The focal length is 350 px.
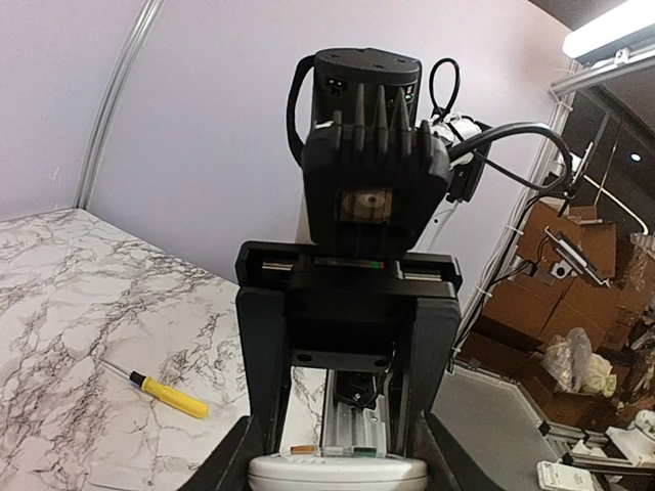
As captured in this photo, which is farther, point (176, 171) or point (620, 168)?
point (620, 168)

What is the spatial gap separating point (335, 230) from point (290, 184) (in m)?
0.651

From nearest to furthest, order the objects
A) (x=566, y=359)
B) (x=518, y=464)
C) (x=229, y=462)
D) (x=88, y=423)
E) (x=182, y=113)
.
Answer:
(x=229, y=462) → (x=88, y=423) → (x=518, y=464) → (x=182, y=113) → (x=566, y=359)

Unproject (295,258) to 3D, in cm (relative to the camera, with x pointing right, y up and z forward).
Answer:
(-1.7, -0.2, 15.0)

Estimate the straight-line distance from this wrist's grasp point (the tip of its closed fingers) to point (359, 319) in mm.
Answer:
59

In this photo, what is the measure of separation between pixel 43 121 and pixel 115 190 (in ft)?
0.885

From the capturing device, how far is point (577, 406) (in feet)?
5.298

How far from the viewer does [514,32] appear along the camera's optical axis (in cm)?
63.1

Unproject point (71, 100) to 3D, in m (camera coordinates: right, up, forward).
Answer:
(-0.590, 0.341, 0.570)

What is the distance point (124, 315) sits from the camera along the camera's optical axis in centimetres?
44.9

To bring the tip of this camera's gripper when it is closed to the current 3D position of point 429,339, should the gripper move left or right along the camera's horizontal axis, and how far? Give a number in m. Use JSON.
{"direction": "right", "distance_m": 0.035}

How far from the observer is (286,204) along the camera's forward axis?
29.25 inches

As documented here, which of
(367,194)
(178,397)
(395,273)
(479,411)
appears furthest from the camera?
(479,411)

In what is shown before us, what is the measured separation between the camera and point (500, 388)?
76.1 centimetres

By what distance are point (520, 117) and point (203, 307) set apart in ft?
2.581

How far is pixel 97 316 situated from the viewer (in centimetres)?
41.3

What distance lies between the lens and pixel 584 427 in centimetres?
177.0

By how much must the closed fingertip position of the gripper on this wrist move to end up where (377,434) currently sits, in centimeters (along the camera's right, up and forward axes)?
(6.0, -20.4, 34.9)

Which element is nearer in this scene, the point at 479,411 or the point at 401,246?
the point at 401,246

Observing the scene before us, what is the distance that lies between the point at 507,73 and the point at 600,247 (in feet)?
6.841

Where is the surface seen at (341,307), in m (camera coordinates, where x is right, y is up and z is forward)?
(0.003, -0.022, 0.140)

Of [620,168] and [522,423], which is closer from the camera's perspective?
[522,423]

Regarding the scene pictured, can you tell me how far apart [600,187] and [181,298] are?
10.150 feet

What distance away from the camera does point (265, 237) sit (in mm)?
759

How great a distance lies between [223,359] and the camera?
0.472 m

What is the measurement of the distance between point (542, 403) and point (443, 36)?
190.0cm

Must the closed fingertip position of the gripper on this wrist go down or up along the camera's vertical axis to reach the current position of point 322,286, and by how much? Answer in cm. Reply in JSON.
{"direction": "up", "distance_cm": 4.0}
